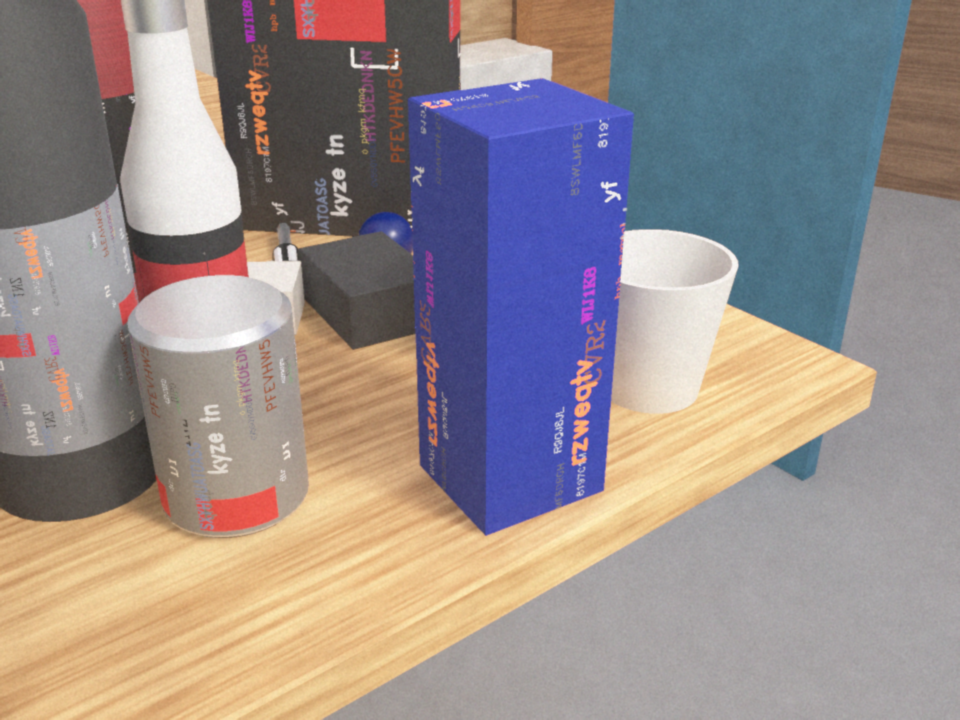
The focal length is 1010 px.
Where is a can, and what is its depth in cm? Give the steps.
Pixel: (221, 403)
Endpoints: (204, 277), (241, 536)
Size in pixels = sqrt((241 - 204)**2 + (536 - 277)**2) = 262 px
True size ~ 12.6 cm
Distance from the camera = focal length * true size / size in pixels = 1010 * 12.6 / 262 = 48.6 cm
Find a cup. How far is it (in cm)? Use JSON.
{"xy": [668, 318], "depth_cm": 55.0}
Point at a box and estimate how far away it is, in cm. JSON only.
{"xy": [361, 288], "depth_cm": 64.7}
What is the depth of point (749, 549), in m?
1.772
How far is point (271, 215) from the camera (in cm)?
82.4
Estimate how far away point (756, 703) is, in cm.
147.3
